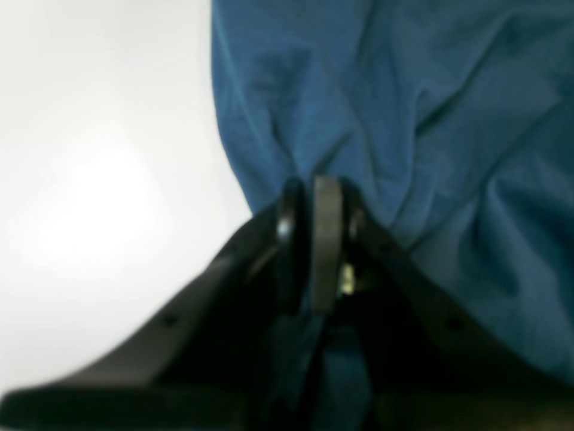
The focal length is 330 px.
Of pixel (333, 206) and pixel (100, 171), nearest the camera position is pixel (333, 206).
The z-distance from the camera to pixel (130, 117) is 142 millimetres.
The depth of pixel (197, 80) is 149 millimetres.
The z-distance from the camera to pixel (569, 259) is 139 millimetres.
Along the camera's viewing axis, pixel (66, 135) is 137 millimetres out.
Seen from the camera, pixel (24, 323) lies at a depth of 127 millimetres.
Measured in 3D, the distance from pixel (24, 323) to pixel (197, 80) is 118 millimetres.
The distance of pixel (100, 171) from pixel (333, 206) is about 99 millimetres.
